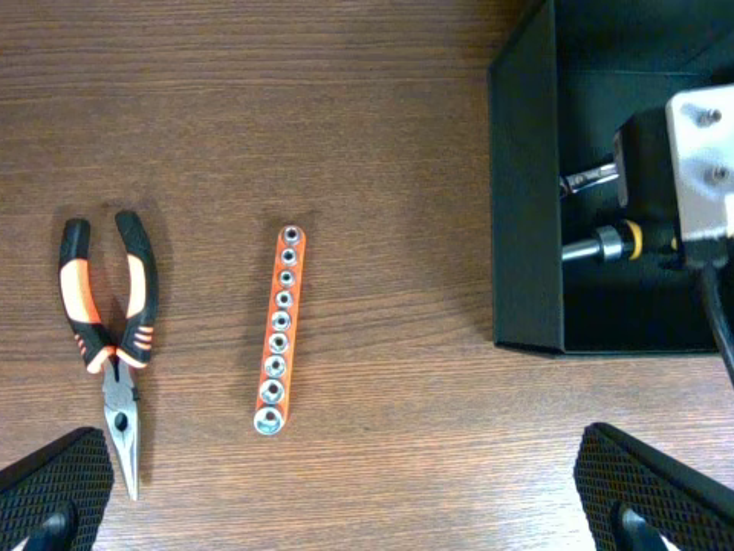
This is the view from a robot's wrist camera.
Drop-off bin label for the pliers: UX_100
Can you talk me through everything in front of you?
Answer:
A brown wood-grain surface holds a pair of black and orange needle-nose pliers on the left and an orange rail of metal sockets beside them. On the right is a black open box with some metal tools inside, partly hidden by a black and white device with a cable. Dark ridged gripper fingers show at the two lower corners.
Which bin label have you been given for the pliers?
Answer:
The bin label for the pliers is UX_100.
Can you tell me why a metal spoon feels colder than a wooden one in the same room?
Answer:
Metal conducts heat away from your hand faster than wood does, so it feels colder.
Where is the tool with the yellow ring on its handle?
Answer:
In the black box
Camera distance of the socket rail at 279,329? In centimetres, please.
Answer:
28.2
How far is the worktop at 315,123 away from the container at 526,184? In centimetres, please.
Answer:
13.5
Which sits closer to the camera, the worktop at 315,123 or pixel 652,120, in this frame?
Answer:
pixel 652,120
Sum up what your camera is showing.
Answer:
It shows pliers and a rail of sockets lying on a wooden surface beside a black box that holds other tools.
